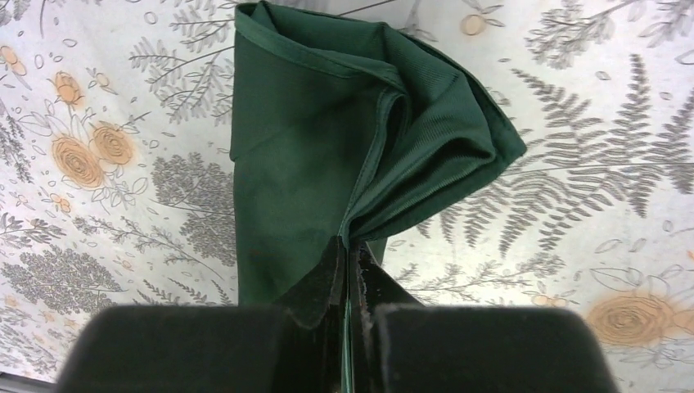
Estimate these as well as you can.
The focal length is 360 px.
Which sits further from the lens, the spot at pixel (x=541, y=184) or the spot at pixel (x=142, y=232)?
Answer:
spot at pixel (x=142, y=232)
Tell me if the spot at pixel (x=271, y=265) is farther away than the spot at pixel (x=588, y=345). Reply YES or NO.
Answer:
YES.
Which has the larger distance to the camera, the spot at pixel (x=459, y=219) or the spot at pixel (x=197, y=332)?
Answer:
spot at pixel (x=459, y=219)
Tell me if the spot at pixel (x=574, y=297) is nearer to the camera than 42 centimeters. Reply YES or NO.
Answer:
YES.
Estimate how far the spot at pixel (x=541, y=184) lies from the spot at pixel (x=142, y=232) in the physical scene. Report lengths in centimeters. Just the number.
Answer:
27.1
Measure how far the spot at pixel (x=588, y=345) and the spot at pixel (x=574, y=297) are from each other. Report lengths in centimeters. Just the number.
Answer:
20.8
